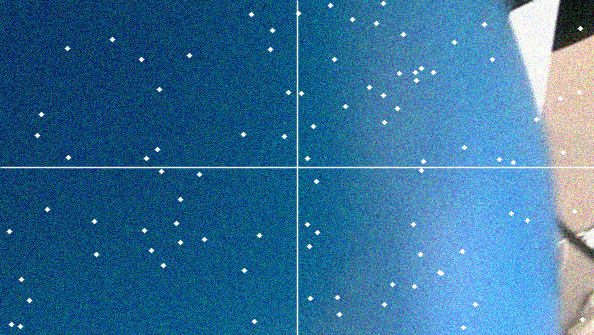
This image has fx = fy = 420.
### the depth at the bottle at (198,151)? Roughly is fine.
4 cm

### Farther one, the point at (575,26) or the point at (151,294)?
the point at (575,26)

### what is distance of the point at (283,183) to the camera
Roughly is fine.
4 cm

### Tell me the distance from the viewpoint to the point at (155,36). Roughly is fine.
4 cm

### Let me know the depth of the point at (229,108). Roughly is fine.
4 cm

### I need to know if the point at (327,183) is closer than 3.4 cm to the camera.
no

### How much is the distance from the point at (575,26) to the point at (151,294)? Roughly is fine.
44 cm

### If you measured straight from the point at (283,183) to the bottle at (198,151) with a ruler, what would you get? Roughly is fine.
1 cm

